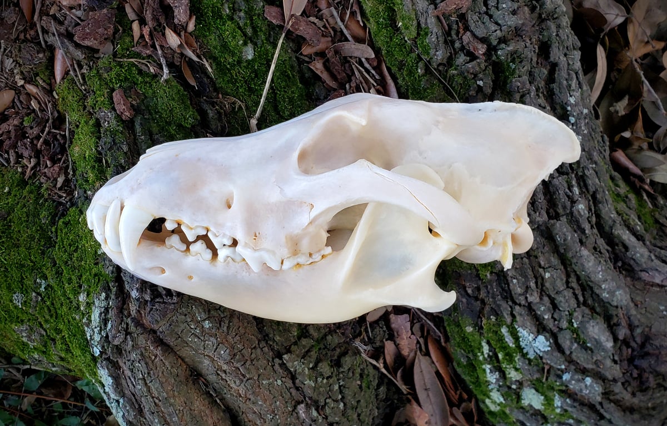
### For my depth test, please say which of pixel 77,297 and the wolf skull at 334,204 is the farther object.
Pixel 77,297

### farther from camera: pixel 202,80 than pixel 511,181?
Yes

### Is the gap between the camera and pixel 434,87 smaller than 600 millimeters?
Yes

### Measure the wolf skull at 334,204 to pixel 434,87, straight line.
Approximately 167 millimeters

